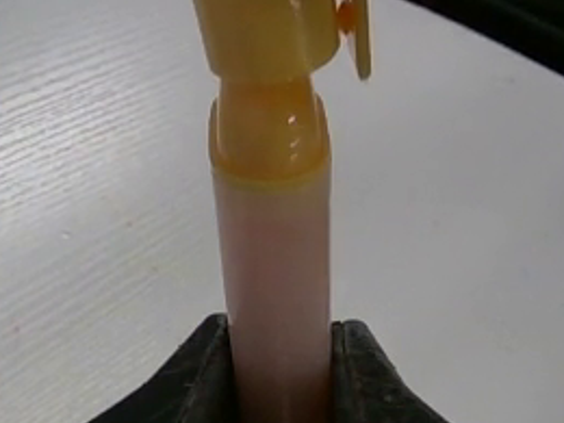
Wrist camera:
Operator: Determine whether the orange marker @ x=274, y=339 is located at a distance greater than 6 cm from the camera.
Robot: yes
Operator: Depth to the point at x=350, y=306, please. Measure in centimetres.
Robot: Around 41.0 cm.
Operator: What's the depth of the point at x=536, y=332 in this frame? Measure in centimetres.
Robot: 46.5 cm.
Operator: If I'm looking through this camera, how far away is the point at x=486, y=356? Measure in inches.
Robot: It's about 17.4 in away.
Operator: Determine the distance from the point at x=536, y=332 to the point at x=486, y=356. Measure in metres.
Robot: They're about 0.042 m apart.
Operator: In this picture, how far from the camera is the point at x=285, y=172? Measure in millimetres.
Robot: Its depth is about 99 mm.
